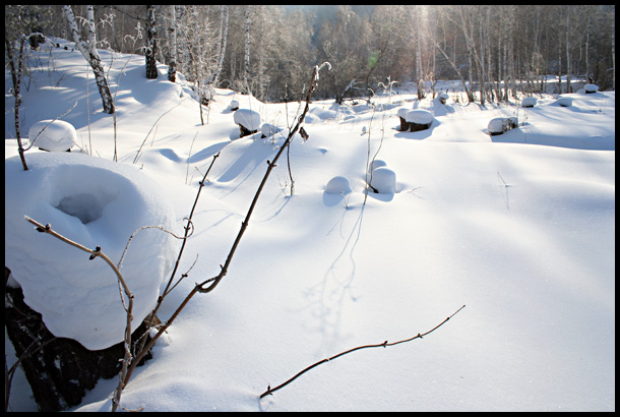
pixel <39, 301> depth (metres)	1.150
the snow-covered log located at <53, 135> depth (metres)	3.327
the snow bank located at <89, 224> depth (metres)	1.225
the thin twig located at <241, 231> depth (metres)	0.843
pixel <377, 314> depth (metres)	1.563
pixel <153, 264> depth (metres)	1.239
